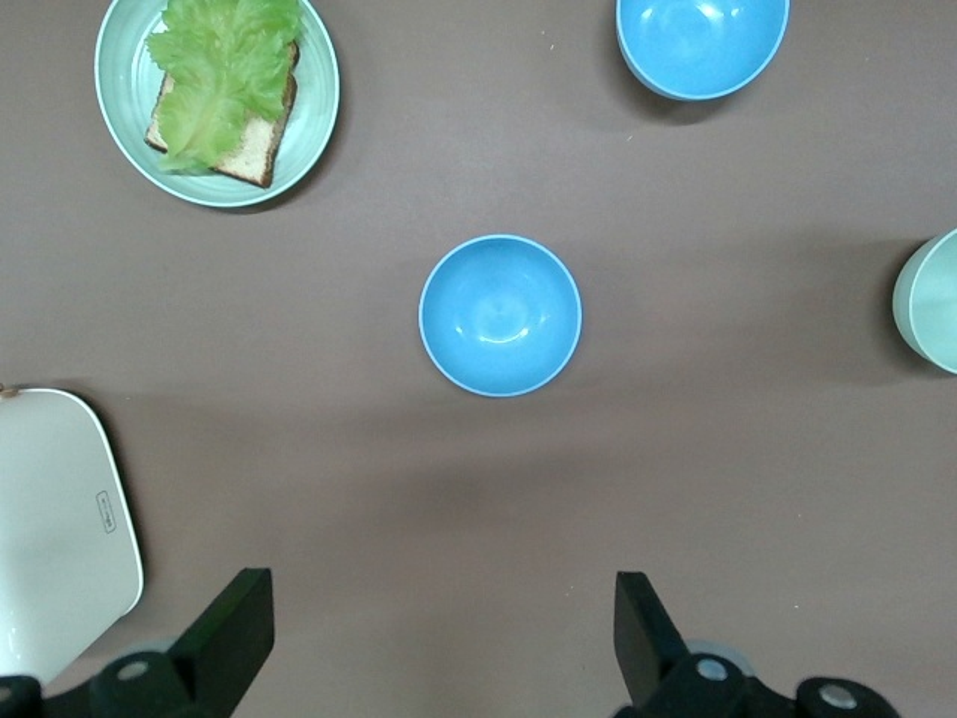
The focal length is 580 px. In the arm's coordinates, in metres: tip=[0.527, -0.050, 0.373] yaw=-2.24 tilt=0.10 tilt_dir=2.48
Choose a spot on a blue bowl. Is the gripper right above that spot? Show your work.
Blue bowl: pixel (500, 307)
Where the gripper would land: (471, 358)
Error right in the image ≈ 0.027 m
Error up in the image ≈ 0.045 m
Image right, in the arm's axes = (cos(yaw), sin(yaw)) = (cos(-2.24), sin(-2.24)) = (-0.620, -0.784)
Image up, in the arm's axes = (-sin(yaw), cos(yaw)) = (0.784, -0.620)
Move = error right × image right + error up × image up = 0.027 × (-0.620, -0.784) + 0.045 × (0.784, -0.620) = (0.019, -0.049) m
Target = tip + move = (0.527, -0.050) + (0.019, -0.049) = (0.546, -0.099) m
Distance to move = √(0.019² + (-0.049)²) = 0.053 m
Lined up (within 0.02 m)? 0.053 ≥ 0.02, so no
